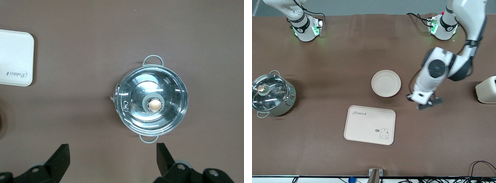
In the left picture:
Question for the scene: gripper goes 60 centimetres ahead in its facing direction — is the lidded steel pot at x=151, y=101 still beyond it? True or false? False.
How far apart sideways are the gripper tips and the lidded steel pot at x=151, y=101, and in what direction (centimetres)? right 10.0
